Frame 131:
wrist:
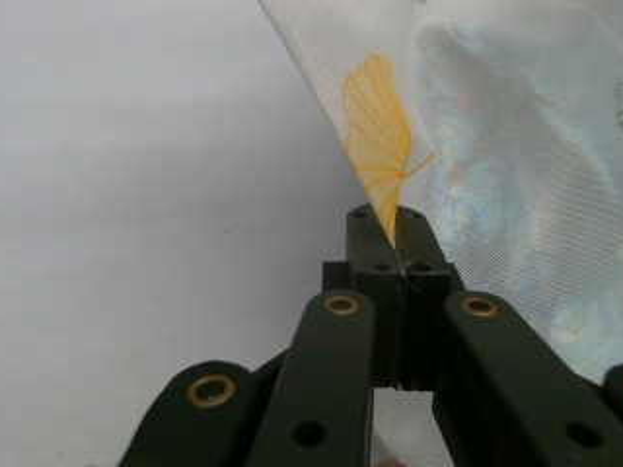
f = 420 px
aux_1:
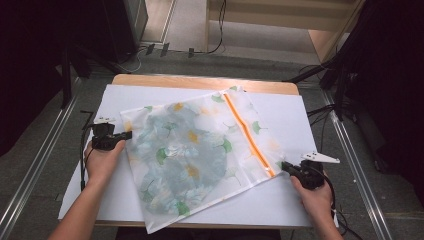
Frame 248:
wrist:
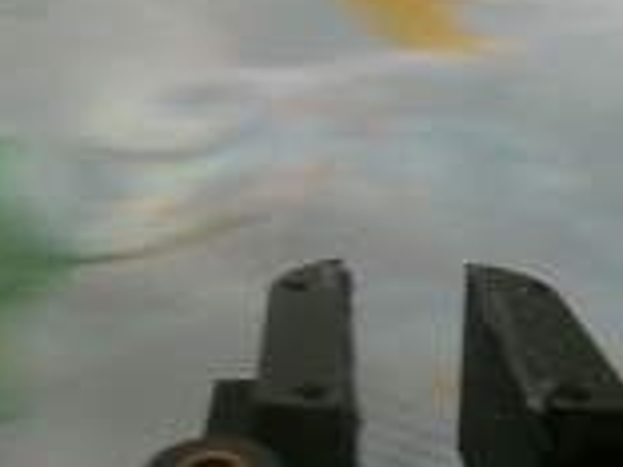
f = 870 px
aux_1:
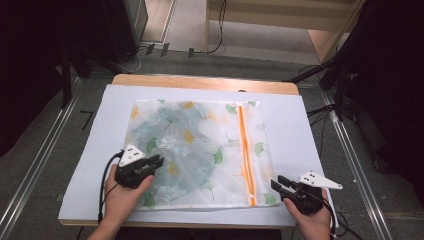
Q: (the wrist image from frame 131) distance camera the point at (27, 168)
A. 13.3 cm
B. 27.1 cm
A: A
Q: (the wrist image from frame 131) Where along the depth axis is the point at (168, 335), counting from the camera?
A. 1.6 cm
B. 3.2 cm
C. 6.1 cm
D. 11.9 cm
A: D
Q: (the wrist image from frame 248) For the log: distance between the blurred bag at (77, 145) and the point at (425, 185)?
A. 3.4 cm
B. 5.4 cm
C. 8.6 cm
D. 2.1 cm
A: C
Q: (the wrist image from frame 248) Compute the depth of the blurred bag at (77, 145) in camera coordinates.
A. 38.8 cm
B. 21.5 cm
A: B
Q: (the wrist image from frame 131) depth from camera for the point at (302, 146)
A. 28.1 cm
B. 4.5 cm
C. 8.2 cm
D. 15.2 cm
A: D
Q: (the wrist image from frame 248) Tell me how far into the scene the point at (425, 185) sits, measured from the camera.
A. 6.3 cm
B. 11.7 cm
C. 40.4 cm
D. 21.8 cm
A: D
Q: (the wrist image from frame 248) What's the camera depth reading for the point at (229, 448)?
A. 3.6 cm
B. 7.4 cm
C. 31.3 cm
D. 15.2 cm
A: B
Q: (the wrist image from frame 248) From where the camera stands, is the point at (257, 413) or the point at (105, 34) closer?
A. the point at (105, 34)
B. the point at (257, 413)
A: B
